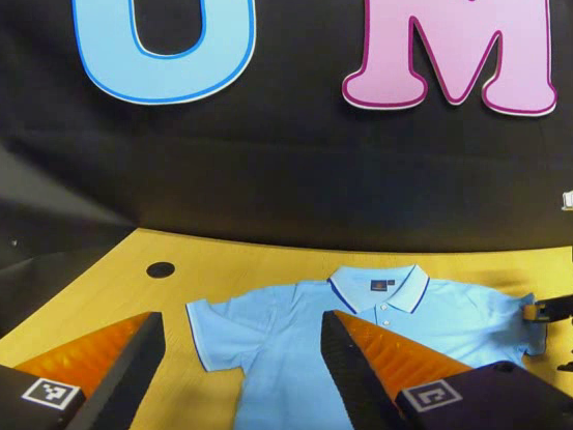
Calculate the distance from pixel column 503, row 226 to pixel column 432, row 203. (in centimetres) 17.8 centimetres
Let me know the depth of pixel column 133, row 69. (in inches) 15.9 inches
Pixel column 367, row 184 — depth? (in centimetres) 51.2 centimetres
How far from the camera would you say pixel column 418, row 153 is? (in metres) 0.462 metres
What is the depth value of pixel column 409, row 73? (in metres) 0.384 metres
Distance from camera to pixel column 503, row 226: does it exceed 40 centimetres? yes
